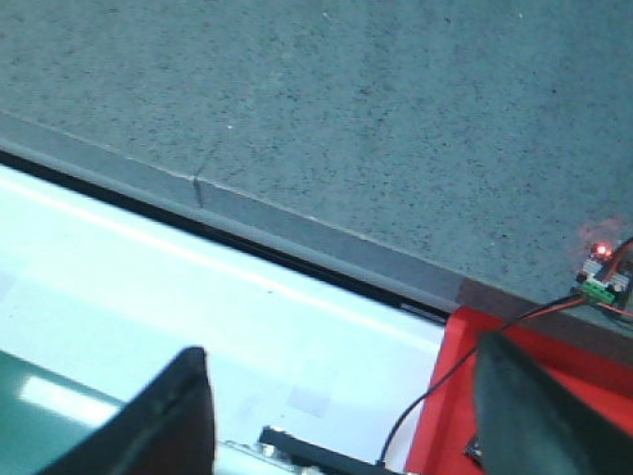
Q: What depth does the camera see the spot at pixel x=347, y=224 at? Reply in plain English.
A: Approximately 0.464 m.
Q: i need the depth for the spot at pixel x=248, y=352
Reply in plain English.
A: Depth: 0.504 m.
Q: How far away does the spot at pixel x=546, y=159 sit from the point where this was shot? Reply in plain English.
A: Somewhere near 0.503 m.
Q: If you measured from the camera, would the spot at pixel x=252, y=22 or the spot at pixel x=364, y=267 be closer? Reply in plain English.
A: The spot at pixel x=364, y=267, it seems.
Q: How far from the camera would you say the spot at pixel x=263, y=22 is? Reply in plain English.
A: 0.583 m, roughly.
